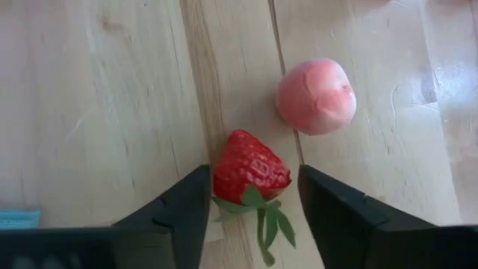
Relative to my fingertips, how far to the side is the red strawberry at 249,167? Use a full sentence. In the left-right direction, the red strawberry at 249,167 is displaced from the claw by 0.006 metres left.
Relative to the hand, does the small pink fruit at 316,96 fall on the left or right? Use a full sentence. To line up with the small pink fruit at 316,96, the gripper must shift right.
